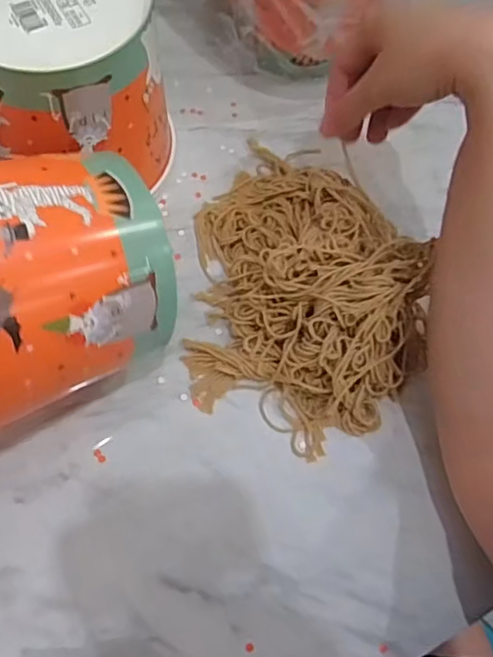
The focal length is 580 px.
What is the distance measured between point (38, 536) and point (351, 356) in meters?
0.231

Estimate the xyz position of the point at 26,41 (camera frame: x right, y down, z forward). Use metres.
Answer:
(-0.134, -0.174, 0.337)

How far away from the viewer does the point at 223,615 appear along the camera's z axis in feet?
1.168

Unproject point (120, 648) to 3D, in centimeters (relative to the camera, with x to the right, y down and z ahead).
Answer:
(-7.7, 19.2, 33.8)

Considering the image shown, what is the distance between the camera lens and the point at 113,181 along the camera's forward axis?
1.008ft

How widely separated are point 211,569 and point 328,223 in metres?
0.239

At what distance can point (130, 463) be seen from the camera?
37.8 cm

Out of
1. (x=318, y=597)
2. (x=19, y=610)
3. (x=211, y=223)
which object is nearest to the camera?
(x=19, y=610)

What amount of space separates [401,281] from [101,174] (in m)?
0.207

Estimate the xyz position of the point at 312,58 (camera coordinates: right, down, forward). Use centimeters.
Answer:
(5.2, -22.9, 50.3)

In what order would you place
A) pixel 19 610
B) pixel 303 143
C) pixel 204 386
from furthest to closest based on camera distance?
1. pixel 303 143
2. pixel 204 386
3. pixel 19 610

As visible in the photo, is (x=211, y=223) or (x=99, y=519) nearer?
(x=99, y=519)

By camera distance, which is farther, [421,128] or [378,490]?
[421,128]

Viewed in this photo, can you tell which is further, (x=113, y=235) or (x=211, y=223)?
(x=211, y=223)

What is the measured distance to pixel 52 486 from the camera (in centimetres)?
36.4

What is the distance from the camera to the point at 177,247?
1.468 feet

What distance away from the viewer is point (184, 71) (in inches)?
20.23

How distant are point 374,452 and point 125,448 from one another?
0.555 ft

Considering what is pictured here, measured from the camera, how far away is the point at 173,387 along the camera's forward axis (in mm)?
404

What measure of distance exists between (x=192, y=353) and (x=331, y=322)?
0.326ft

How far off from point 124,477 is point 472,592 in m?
0.230

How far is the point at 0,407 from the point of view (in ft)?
0.923

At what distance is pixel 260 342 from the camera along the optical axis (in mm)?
410
